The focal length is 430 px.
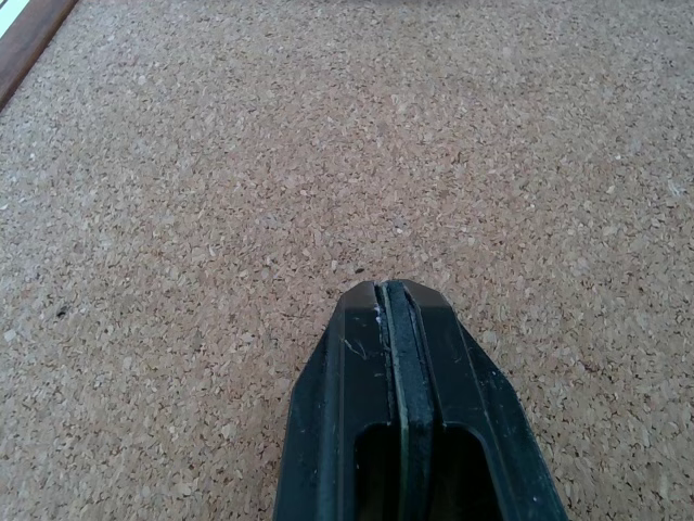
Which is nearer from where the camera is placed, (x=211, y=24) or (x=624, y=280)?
(x=624, y=280)

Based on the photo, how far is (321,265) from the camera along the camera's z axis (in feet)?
0.376

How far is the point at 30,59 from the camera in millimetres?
160

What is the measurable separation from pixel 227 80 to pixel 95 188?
0.057 m

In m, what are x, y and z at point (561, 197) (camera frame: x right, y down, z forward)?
(0.060, -0.018, 0.119)

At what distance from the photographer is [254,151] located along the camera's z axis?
13.4 cm

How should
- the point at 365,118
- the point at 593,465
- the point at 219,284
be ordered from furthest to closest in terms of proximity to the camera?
the point at 365,118
the point at 219,284
the point at 593,465

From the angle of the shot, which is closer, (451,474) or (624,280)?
(451,474)

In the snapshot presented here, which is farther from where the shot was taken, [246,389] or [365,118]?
[365,118]

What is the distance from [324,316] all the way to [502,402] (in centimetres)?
5.4

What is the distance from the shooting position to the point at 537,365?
0.099m

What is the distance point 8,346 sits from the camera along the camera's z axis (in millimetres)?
110

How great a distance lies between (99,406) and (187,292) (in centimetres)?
3.4

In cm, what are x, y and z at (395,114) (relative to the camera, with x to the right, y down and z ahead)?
(1.5, -4.7, 13.7)

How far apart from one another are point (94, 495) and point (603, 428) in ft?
0.370

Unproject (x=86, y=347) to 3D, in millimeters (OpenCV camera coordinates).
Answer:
(-67, 22, 109)

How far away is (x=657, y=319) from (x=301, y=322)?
8.6 cm

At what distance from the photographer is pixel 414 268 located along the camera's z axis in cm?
11.2

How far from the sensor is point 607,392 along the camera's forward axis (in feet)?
0.312

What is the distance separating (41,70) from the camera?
159 millimetres

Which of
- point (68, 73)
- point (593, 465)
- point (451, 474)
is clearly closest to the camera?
point (451, 474)

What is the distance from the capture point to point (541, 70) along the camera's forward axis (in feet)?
0.463

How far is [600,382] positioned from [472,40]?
0.119m
